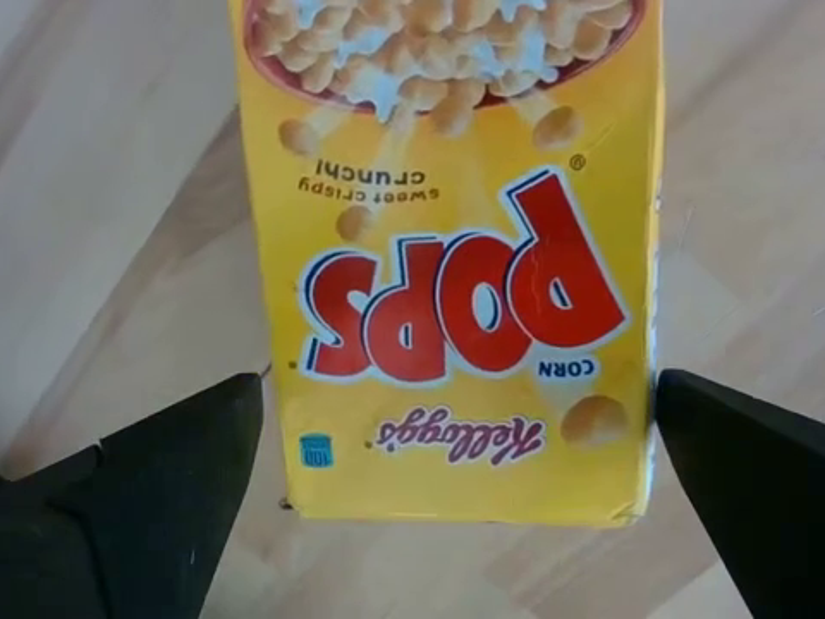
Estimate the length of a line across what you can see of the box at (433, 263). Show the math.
Actual size ~ 7.1 cm
Endpoints: (260, 263), (653, 263)
Size in the image = 653 - 260 = 393 px
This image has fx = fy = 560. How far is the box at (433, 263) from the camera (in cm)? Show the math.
Depth = focal length * actual size / size in the image = 560 * 7.1 / 393 = 10.1 cm
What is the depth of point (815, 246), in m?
0.13
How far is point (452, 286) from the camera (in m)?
0.10
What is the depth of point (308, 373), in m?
0.11
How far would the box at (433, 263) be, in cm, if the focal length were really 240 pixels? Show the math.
Depth = focal length * actual size / size in the image = 240 * 7.1 / 393 = 4.3 cm
